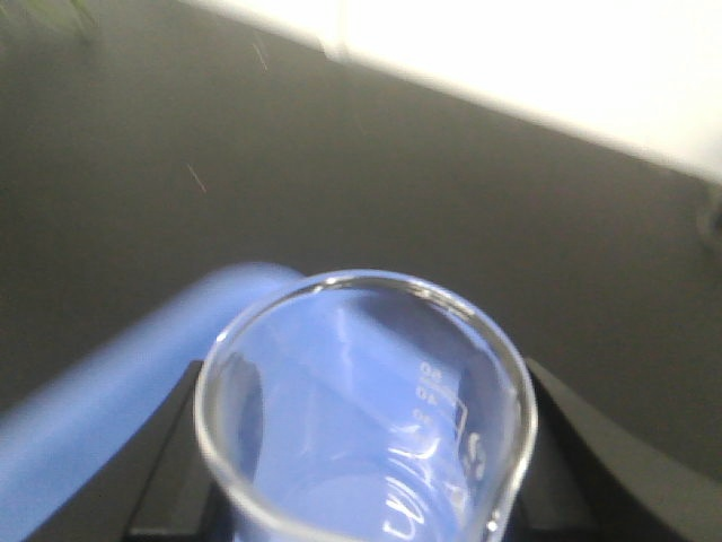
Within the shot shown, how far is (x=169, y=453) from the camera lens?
0.271ft

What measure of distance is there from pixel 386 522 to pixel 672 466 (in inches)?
2.44

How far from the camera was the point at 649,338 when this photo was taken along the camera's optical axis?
35.6cm

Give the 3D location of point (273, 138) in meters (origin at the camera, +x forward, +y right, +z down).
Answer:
(0.547, -0.088, -0.112)

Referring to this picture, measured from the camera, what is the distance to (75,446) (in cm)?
26.0

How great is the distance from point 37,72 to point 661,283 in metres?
0.67

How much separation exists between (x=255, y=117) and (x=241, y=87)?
80 mm

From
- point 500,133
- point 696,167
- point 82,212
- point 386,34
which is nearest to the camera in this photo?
point 82,212

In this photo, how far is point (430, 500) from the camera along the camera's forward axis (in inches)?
4.59

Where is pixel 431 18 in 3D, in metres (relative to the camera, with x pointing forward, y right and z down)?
(0.594, 0.072, -0.248)

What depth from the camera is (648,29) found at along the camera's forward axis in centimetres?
46.9

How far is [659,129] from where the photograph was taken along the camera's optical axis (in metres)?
0.50

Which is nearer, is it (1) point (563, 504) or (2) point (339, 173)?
(1) point (563, 504)

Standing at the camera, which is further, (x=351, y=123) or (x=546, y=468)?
(x=351, y=123)

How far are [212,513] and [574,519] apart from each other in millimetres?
49

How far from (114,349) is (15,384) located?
0.170 ft

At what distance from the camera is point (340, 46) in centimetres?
68.7

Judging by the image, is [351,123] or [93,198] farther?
[351,123]

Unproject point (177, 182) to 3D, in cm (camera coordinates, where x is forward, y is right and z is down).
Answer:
(47.9, -15.9, -6.0)

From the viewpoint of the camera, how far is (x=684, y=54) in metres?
0.46

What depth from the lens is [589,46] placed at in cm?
50.6

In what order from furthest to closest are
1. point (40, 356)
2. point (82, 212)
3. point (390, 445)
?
point (82, 212) → point (40, 356) → point (390, 445)

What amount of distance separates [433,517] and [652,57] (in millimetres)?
481
